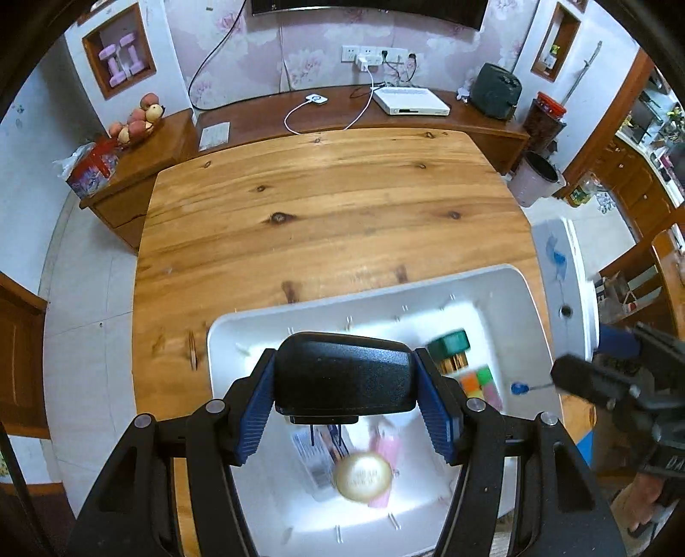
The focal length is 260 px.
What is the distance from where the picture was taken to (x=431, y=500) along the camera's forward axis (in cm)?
21.2

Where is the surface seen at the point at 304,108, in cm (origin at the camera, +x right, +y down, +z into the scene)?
(-16.7, -76.6, 94.2)

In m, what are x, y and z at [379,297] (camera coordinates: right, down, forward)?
(0.032, 0.010, 0.231)

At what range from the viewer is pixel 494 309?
0.935 feet

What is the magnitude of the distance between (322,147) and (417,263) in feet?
0.87

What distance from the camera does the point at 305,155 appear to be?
40.5cm

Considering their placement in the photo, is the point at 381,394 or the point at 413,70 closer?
the point at 381,394

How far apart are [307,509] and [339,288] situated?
0.26m

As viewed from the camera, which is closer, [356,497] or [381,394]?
[381,394]

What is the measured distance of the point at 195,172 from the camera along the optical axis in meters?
0.38

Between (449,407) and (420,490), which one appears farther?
(420,490)

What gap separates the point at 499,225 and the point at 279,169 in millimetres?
372

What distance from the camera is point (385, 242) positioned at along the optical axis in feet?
1.12

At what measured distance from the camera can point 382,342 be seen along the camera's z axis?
108mm

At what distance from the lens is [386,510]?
0.684ft

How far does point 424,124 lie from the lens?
0.95m

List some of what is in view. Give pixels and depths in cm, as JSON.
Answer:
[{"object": "round gold tin", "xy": [363, 478], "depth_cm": 18.6}, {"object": "white bin", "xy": [514, 300], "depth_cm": 25.0}, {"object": "wooden table", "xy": [326, 206], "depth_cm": 36.0}, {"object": "green block", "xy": [450, 343], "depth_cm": 25.2}]

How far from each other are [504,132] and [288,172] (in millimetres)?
1303
